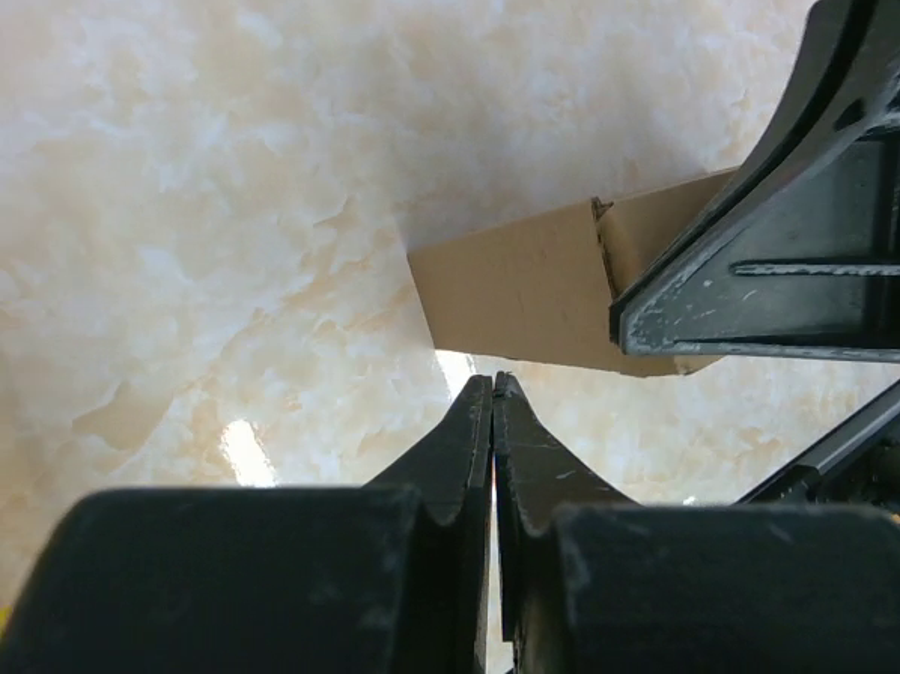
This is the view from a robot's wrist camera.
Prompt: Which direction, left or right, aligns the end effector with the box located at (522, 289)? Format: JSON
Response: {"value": "right"}

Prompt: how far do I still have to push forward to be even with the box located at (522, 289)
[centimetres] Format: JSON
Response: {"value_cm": 8.4}

